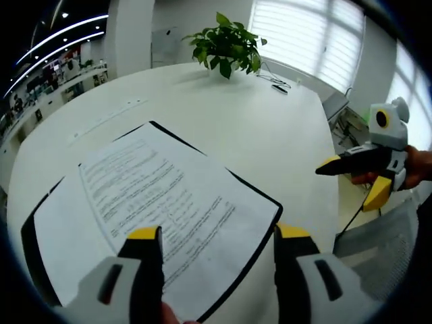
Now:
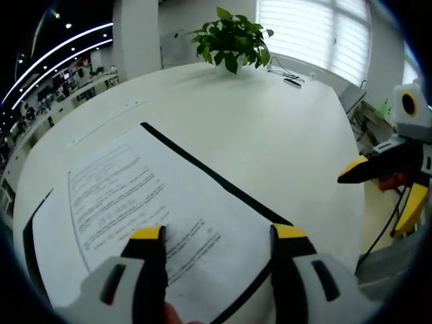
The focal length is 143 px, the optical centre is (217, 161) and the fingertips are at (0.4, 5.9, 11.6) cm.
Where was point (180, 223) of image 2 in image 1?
[203, 201]
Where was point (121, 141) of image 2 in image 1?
[134, 137]
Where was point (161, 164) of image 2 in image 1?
[178, 157]
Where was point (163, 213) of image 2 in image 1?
[187, 195]
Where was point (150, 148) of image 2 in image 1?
[165, 144]
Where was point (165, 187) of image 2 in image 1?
[185, 175]
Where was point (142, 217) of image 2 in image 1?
[169, 200]
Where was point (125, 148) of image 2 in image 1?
[141, 144]
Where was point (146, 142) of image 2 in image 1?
[160, 138]
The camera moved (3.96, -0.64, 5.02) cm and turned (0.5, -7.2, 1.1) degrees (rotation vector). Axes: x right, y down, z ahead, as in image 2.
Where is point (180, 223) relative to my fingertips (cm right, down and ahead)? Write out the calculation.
Same point in image 1: (203, 201)
Lens distortion: small
Without the rotation = (203, 201) rotated by (-0.5, 7.2, -1.1) degrees = (222, 202)
Parallax in x = 222 - 180 = 42 px
Pixels from centre = 222 - 217 = 5 px
Depth = (focal length · move right - pixels from centre · move ahead) / parallax = (143 · 3.96 - 5 · 5.02) / 42 = (566.28 - 25.1) / 42 = 541.18 / 42 = 12.9 cm
Right of the camera ≈ -3.7 cm
Down from the camera ≈ 6.2 cm
Offset = (right, down, depth) - fingertips = (-3.7, 6.2, 12.9) - (0.4, 5.9, 11.6) = (-4.1, 0.3, 1.3) cm
Would closing now pinch that exact spot? maybe
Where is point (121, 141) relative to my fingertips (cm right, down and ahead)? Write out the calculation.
Same point in image 1: (134, 137)
Lens distortion: too large to triangulate
Depth ≈ 21.2 cm
Right of the camera ≈ -17.4 cm
Down from the camera ≈ -3.7 cm
Offset = (right, down, depth) - fingertips = (-17.4, -3.7, 21.2) - (0.4, 5.9, 11.6) = (-17.8, -9.6, 9.6) cm
Would closing now pinch that exact spot? no
